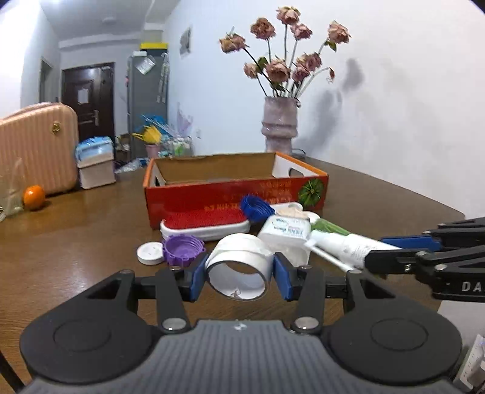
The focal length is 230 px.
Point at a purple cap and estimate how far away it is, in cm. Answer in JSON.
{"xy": [182, 250], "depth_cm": 27.0}
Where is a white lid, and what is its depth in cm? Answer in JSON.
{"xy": [149, 253], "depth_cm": 26.4}
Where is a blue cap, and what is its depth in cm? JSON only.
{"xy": [256, 207], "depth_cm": 33.1}
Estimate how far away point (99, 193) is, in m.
0.47
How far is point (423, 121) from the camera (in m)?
0.49
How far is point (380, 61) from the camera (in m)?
0.55
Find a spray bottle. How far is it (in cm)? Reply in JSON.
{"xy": [342, 247], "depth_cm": 17.5}
